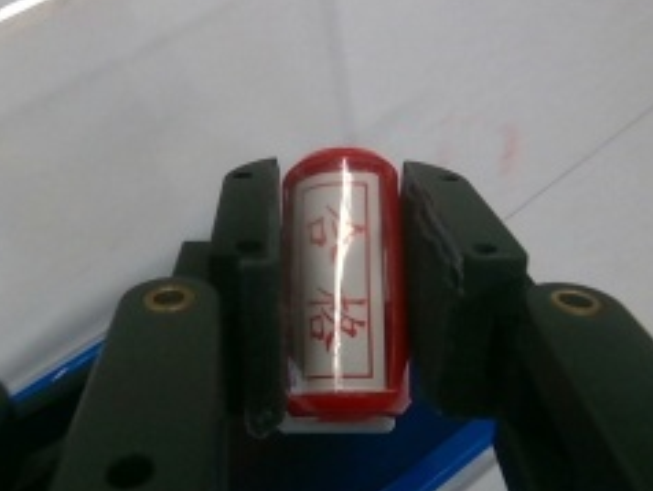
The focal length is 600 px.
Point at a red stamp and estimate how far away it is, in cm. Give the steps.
Pixel: (344, 275)
Endpoints: (344, 149), (344, 429)
Size in the image = 429 − 149 = 280 px
Real size ≈ 5.0 cm
Depth = focal length × real size / size in the image = 600 × 5.0 / 280 = 10.7 cm
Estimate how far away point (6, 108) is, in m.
0.207
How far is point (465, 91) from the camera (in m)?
0.215
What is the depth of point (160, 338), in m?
0.072
